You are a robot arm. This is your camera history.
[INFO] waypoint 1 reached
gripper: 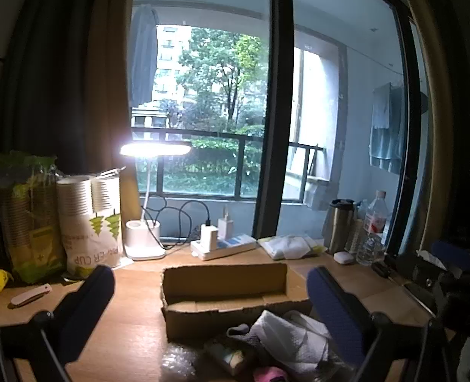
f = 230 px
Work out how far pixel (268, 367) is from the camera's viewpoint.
around 24.3 cm
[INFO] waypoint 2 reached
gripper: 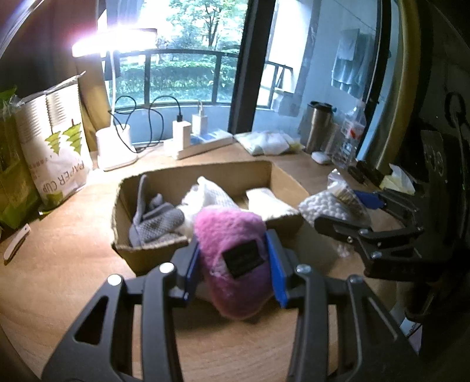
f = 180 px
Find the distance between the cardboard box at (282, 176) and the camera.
around 30.8 cm
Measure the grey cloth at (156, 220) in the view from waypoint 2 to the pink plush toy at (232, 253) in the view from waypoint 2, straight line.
around 15.6 cm
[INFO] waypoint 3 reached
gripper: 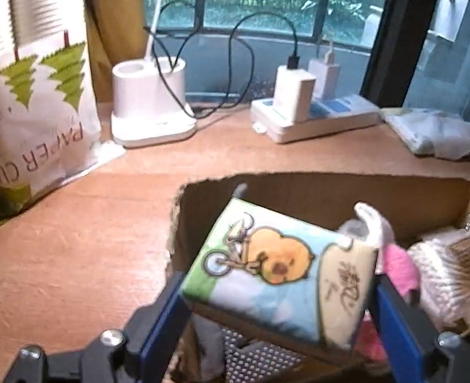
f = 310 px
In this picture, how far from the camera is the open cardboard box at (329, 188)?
around 21.2 cm
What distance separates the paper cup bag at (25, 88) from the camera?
around 19.7 cm
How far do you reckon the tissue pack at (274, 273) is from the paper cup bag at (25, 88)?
around 23.9 cm
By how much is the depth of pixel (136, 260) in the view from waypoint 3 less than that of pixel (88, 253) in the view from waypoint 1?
16.8 cm
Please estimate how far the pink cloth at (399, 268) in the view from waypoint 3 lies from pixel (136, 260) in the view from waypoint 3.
around 18.7 cm
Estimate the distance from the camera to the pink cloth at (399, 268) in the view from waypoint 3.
around 16.1 cm
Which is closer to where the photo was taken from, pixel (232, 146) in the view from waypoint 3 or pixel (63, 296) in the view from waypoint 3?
pixel (63, 296) in the view from waypoint 3
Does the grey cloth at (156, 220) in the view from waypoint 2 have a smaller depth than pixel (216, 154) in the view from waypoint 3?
yes
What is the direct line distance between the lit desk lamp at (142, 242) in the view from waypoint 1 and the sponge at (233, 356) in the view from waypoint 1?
around 39.6 cm
